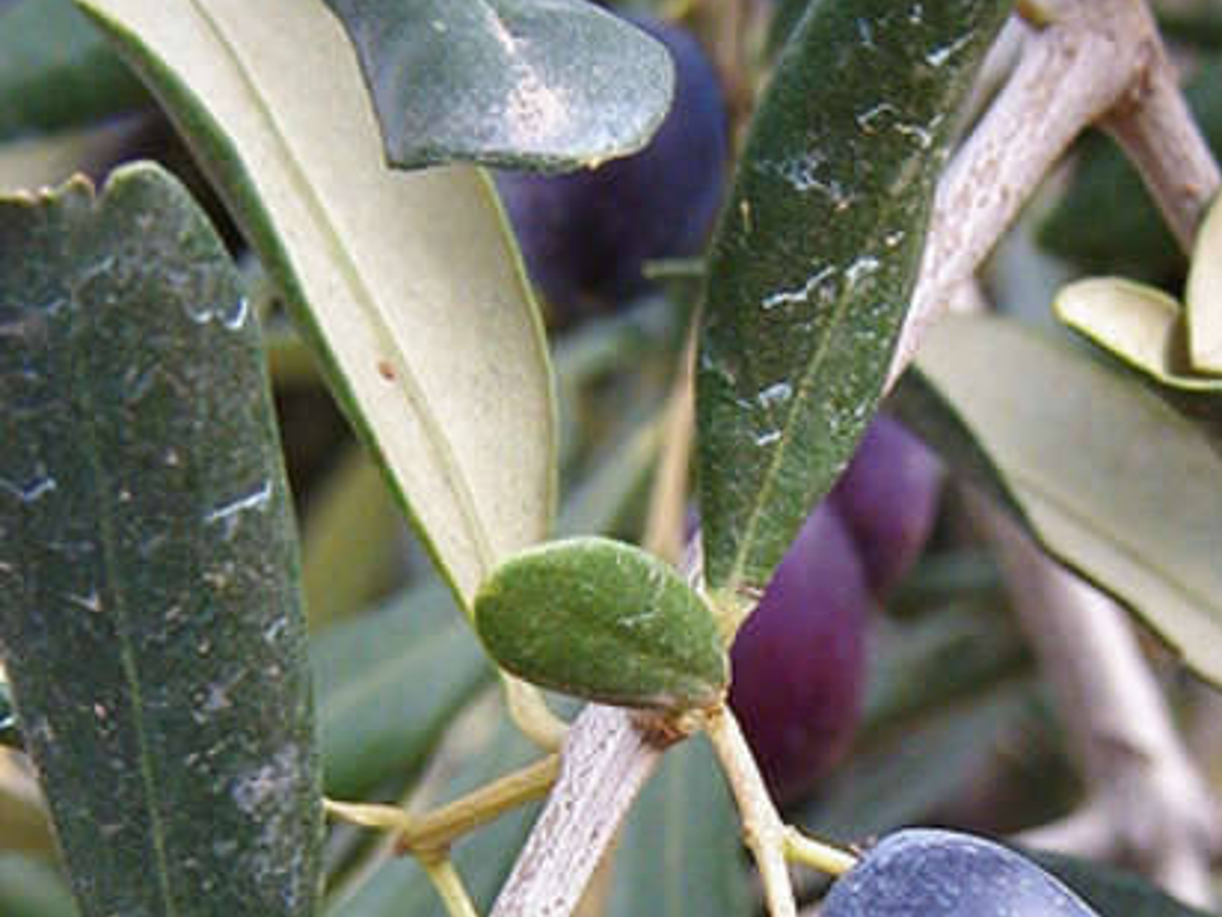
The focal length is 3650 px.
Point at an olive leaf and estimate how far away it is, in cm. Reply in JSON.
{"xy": [603, 624], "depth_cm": 16.5}
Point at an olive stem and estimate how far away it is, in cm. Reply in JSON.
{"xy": [775, 897], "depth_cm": 16.9}
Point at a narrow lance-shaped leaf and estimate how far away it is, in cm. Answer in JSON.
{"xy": [1143, 529], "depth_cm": 22.1}
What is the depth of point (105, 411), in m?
0.162
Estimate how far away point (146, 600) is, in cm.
16.7
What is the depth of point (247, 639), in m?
0.169
